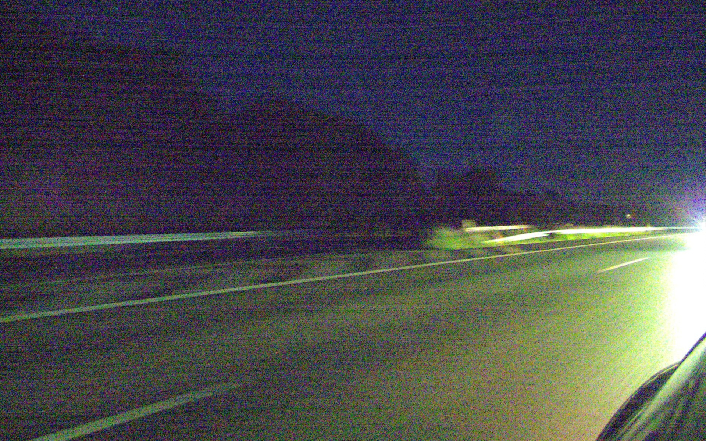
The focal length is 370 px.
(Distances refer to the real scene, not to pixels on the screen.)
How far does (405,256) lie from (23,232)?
15420 mm

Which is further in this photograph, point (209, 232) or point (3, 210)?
point (209, 232)

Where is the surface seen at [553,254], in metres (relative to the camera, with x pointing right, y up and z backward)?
(8.83, -1.57, -15.68)

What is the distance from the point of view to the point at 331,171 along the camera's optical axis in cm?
2547

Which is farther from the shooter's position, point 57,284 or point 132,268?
point 132,268

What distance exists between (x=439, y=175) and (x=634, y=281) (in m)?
47.3

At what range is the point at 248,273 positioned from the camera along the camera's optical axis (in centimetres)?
926

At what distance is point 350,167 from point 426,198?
19935 millimetres

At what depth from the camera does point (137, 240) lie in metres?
14.4

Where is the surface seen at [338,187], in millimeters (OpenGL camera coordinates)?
(-761, 2091, -27623)

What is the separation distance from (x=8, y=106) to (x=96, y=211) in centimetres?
463

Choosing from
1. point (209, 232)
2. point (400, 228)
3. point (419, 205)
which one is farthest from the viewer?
point (419, 205)

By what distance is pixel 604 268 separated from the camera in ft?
36.1

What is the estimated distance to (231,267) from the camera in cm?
1037

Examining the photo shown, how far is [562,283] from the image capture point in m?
8.47

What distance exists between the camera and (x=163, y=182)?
18094 mm

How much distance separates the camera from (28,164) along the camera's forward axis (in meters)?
14.0

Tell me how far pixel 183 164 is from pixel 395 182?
2169 cm

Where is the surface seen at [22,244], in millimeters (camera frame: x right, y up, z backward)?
(-10500, -866, -11767)

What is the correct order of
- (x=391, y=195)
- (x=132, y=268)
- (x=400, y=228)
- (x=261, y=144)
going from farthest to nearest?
(x=391, y=195) → (x=400, y=228) → (x=261, y=144) → (x=132, y=268)

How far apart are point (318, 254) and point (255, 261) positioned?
2.81 metres

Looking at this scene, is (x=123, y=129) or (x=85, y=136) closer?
(x=85, y=136)

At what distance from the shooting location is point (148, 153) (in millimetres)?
16129
